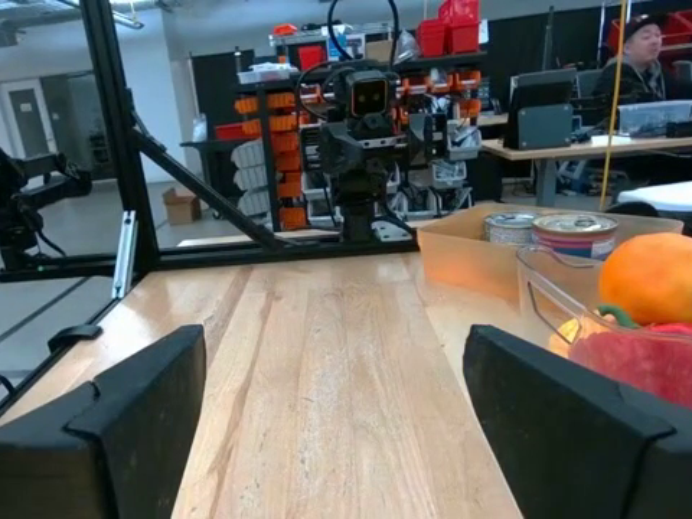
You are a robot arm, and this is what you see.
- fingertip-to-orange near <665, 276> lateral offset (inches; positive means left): -9
